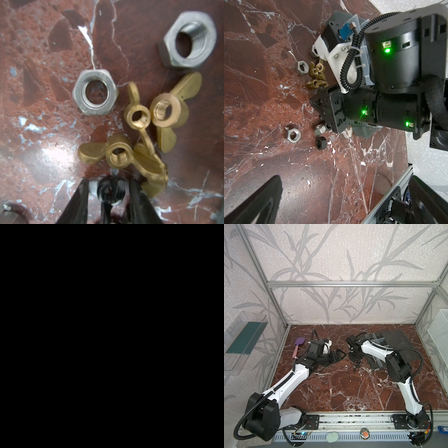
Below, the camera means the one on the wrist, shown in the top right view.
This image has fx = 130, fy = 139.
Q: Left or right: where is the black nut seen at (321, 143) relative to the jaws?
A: Left
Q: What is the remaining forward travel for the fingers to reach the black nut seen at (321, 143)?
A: 144 mm
